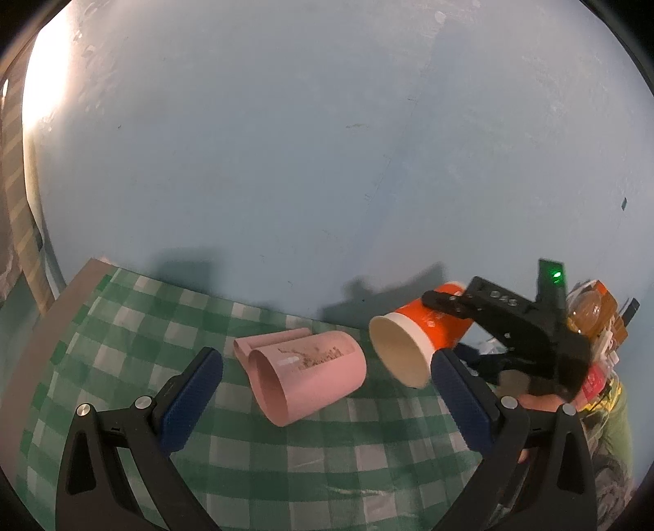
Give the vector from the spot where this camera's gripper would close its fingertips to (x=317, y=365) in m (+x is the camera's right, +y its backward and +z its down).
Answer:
(-0.006, -0.069, 0.041)

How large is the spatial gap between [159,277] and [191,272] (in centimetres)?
5.5

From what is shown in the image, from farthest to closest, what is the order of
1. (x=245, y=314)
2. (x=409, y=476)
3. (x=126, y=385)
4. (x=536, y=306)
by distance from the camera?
(x=245, y=314)
(x=409, y=476)
(x=126, y=385)
(x=536, y=306)

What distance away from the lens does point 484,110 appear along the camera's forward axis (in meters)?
0.184

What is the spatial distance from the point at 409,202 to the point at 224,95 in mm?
218

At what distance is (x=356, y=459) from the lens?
0.659 feet

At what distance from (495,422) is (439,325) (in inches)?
7.17

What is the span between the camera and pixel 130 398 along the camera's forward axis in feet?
0.524

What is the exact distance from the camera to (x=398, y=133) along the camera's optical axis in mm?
207

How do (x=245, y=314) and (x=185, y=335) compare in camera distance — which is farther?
(x=245, y=314)

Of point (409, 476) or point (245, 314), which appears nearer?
point (409, 476)

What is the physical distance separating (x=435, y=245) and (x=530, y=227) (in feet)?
0.562

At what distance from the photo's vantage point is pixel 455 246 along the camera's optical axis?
288 mm

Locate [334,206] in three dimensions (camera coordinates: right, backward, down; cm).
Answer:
(0.9, -25.1, -7.0)

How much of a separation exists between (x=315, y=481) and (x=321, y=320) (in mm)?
217

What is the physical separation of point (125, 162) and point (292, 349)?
27.3cm

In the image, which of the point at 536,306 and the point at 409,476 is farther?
the point at 409,476

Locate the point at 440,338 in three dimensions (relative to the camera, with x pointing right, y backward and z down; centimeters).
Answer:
(11.2, -22.0, 6.2)

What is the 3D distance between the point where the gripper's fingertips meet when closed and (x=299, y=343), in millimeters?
93

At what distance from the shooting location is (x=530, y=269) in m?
0.322

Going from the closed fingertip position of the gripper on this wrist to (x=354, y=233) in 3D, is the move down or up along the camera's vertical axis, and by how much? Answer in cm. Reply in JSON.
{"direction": "up", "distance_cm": 8.0}

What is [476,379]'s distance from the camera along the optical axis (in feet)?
0.248

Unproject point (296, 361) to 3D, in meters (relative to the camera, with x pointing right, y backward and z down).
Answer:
(-0.023, -0.193, 0.070)

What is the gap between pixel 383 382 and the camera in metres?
0.295

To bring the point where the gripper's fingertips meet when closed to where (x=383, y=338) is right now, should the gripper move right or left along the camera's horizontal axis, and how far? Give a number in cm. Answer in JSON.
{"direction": "right", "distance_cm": 6.4}

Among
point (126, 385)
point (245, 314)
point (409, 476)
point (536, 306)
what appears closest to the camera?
point (536, 306)

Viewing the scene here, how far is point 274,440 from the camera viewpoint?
0.194 m
